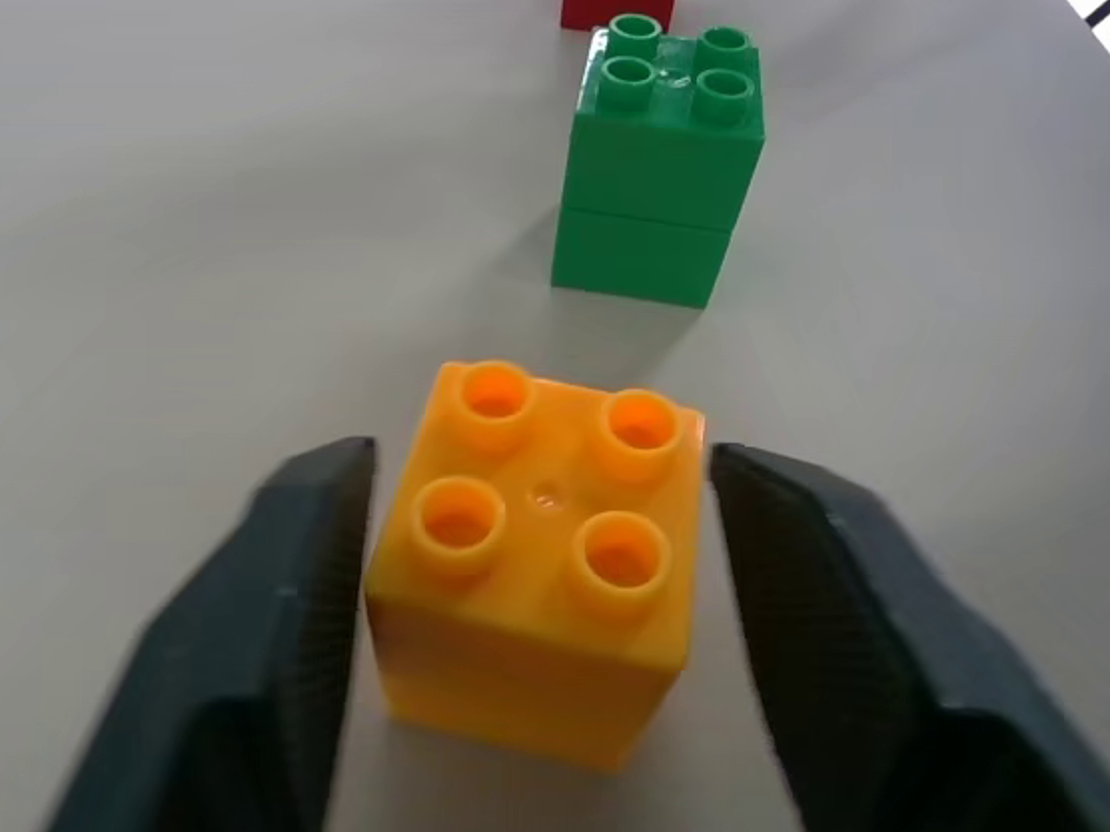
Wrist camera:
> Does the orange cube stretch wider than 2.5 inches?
no
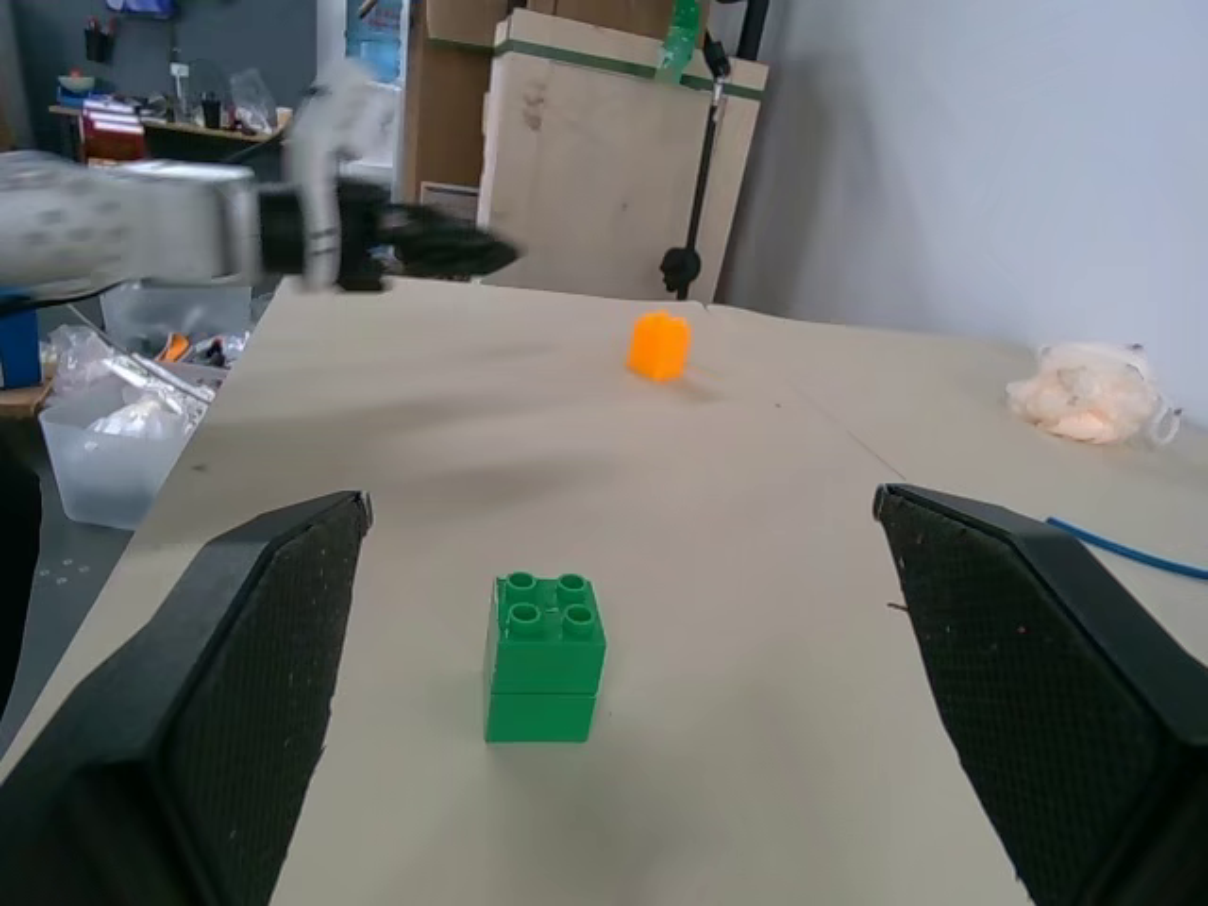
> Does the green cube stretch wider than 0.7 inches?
yes
